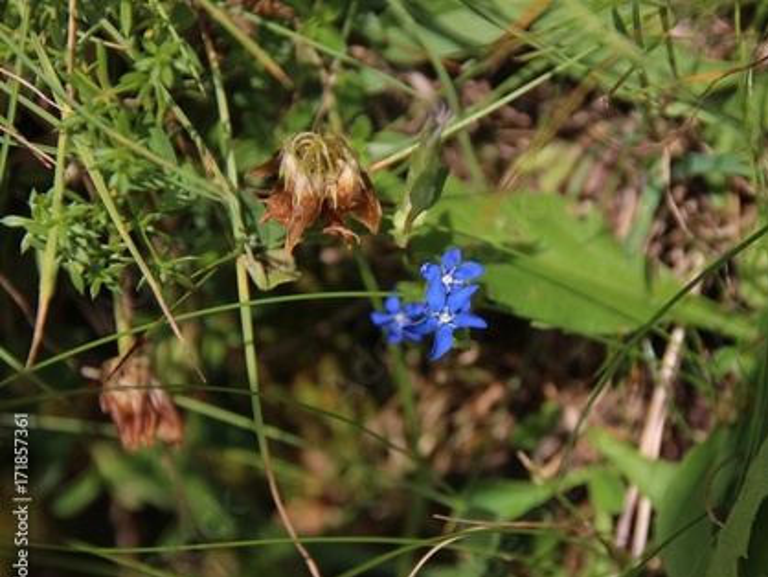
[request] Is the withered seed pod near (318, 188) less than 17 centimetres from the camera?
[reply] No
[request] Give me the depth of the small green leaf near (271, 269). Answer in cm.
[reply] Around 31.0 centimetres.
[request] Work out how far the broad green leaf near (563, 267) is from the camera's viewpoint. Answer in cm.
[reply] Looks like 35.6 centimetres.
